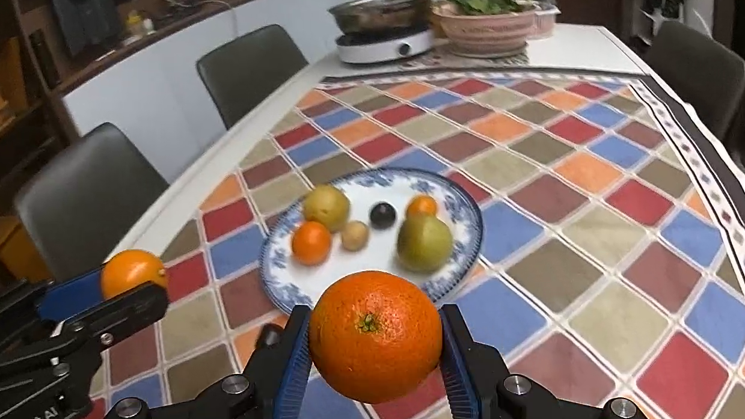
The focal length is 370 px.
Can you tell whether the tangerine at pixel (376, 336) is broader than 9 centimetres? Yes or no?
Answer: No
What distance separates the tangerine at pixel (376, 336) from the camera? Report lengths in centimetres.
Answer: Roughly 9.4 centimetres
